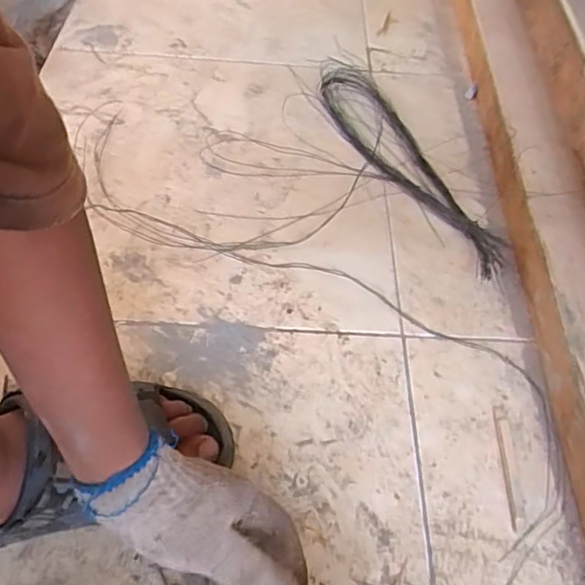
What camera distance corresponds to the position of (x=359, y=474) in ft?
1.650

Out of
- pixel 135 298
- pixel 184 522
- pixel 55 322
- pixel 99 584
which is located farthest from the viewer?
pixel 135 298

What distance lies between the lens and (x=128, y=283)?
2.001 ft

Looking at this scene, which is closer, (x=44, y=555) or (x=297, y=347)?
(x=44, y=555)

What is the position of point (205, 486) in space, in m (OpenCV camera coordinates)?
(-0.052, 0.116, 0.336)

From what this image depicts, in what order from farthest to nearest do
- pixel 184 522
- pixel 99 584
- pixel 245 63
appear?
1. pixel 245 63
2. pixel 99 584
3. pixel 184 522

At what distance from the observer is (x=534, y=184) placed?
26.43 inches

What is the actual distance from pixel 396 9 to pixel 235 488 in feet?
3.014

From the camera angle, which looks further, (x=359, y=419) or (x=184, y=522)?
(x=359, y=419)

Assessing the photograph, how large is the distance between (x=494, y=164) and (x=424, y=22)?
395 millimetres

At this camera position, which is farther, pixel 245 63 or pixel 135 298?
pixel 245 63

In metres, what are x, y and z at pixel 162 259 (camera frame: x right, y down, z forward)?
(-0.147, -0.037, 0.634)

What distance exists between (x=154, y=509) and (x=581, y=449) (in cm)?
37.3

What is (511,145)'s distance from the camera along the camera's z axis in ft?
2.344

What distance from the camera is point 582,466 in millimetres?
486

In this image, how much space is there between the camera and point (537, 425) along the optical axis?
1.781ft

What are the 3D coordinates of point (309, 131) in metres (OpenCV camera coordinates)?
(0.023, -0.222, 0.774)

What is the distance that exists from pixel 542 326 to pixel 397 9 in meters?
0.683

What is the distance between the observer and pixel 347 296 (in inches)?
24.24

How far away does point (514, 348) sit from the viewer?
0.590 meters

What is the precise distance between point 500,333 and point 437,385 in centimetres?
10.1

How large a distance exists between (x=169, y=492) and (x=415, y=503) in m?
0.252

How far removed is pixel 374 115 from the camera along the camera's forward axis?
795mm
